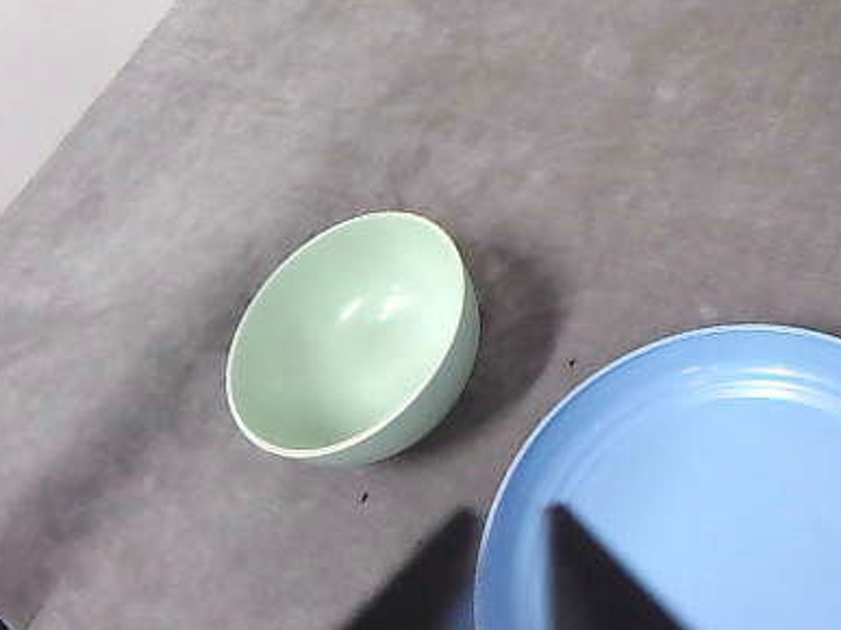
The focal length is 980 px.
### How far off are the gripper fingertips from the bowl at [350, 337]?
42.0 centimetres.

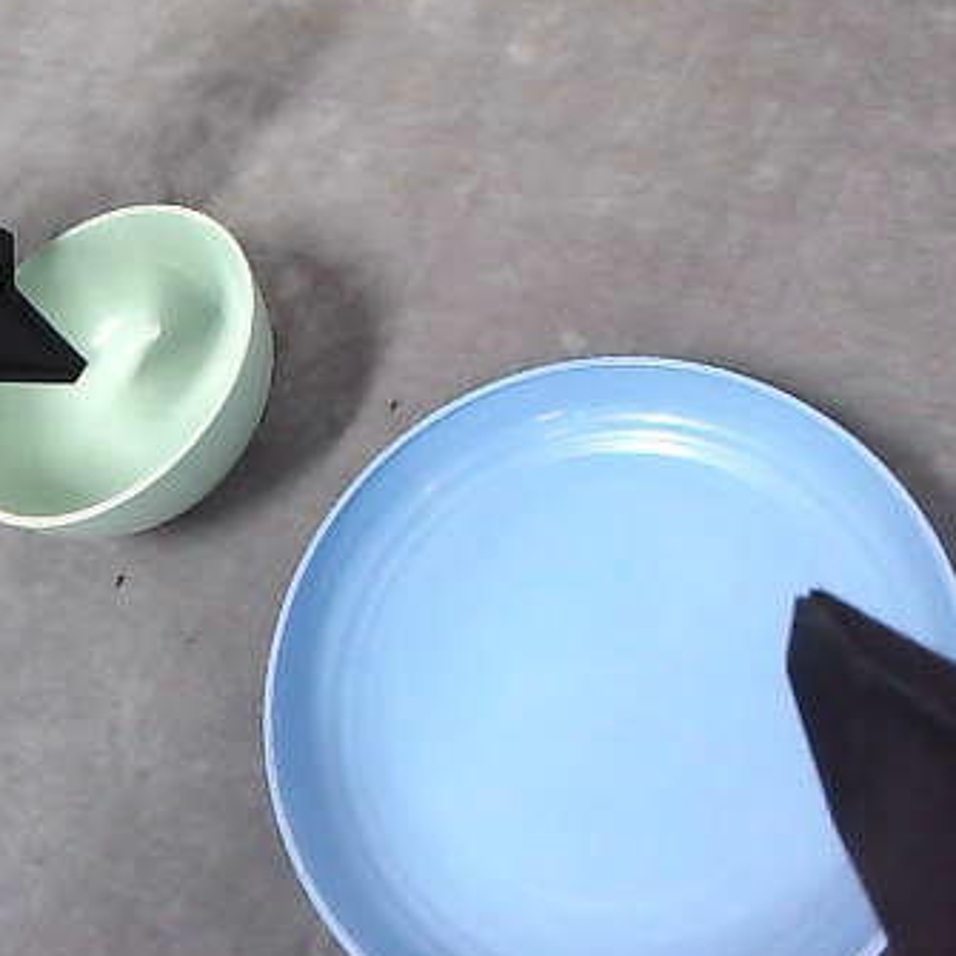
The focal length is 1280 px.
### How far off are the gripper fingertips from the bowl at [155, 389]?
39.4 centimetres.

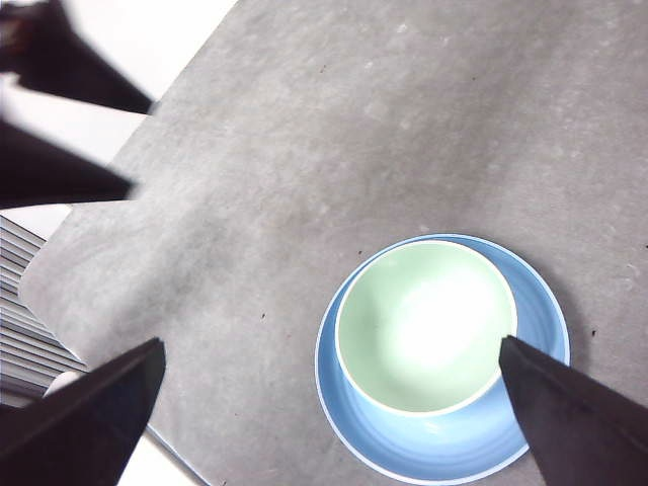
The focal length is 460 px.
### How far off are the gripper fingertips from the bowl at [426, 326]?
28.0 centimetres.

